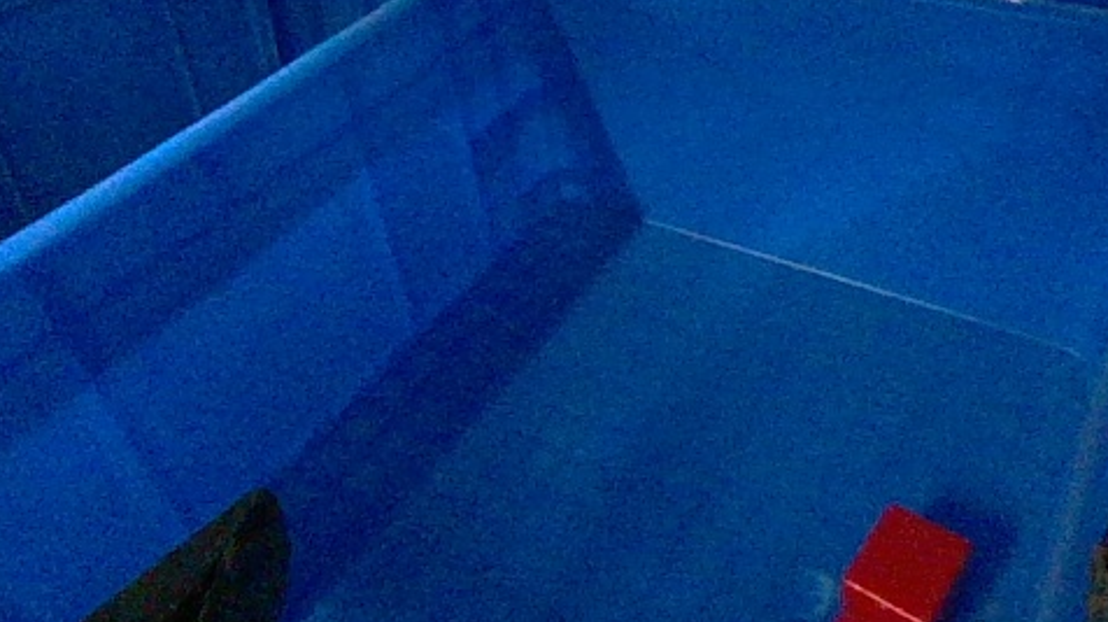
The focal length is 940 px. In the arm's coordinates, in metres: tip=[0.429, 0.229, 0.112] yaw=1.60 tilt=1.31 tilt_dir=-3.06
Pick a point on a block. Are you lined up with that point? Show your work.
Block: at (899, 592)
Spot straight below the gripper: below the picture
Gap right in the picture ≈ 0.046 m
Gap up in the picture ≈ 0.077 m
Picture right, in the arm's axes = (cos(yaw), sin(yaw)) = (cos(1.60), sin(1.60)) = (-0.029, 1.000)
Picture up, in the arm's axes = (-sin(yaw), cos(yaw)) = (-1.000, -0.029)
Move = gap right × picture right + gap up × picture up = 0.046 × (-0.029, 1.000) + 0.077 × (-1.000, -0.029) = (-0.078, 0.044) m
Target = tip + move = (0.429, 0.229) + (-0.078, 0.044) = (0.351, 0.273) m
Length of the move = √((-0.078)² + 0.044²) = 0.090 m
Lined up (within 0.02 m)? 0.090 ≥ 0.02, so no
